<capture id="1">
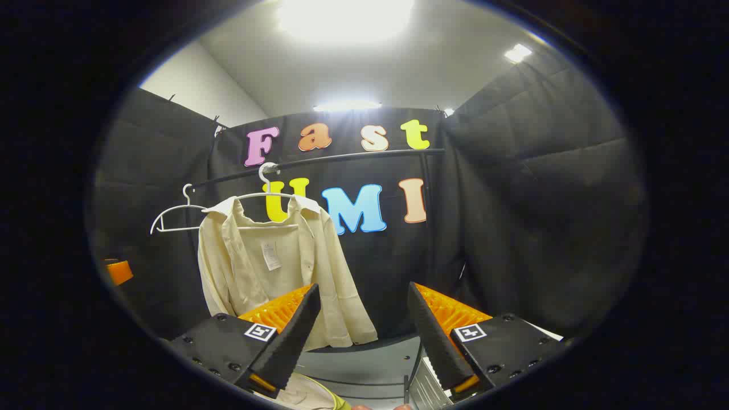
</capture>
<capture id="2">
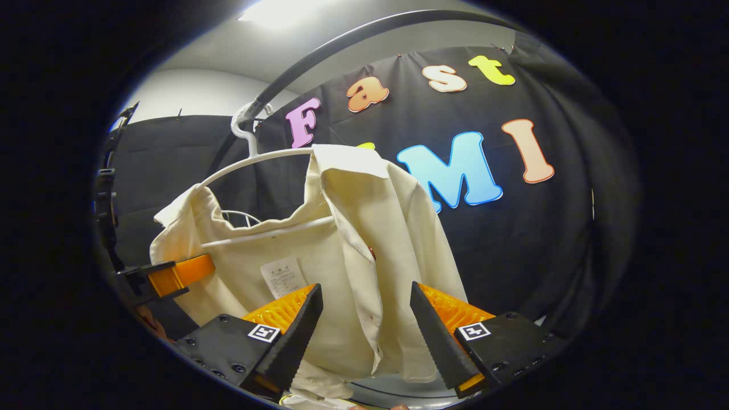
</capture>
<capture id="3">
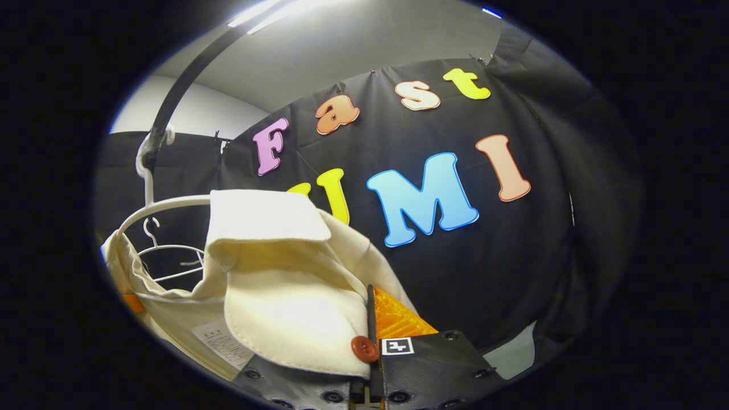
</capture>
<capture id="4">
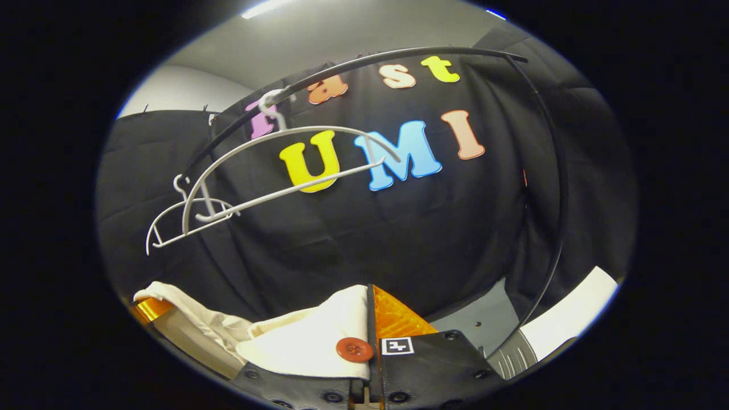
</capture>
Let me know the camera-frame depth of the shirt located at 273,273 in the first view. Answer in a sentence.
The z-distance from the camera to the shirt located at 273,273 in the first view is 0.433 metres.

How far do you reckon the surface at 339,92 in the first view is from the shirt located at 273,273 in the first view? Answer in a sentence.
The surface at 339,92 in the first view and the shirt located at 273,273 in the first view sit about 2.755 metres from each other.

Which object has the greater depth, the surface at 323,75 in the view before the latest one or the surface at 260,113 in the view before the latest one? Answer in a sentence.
Seen from the camera, of the surface at 323,75 in the view before the latest one and the surface at 260,113 in the view before the latest one the further one is the surface at 260,113 in the view before the latest one.

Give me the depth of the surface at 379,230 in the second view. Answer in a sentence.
The surface at 379,230 in the second view is at a depth of 0.177 metres.

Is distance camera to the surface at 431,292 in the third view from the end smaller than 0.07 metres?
no

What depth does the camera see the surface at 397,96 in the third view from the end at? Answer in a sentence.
The estimated depth of the surface at 397,96 in the third view from the end from the camera is 0.660 metres.

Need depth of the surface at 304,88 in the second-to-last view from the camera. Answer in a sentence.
The estimated depth of the surface at 304,88 in the second-to-last view from the camera is 1.757 metres.

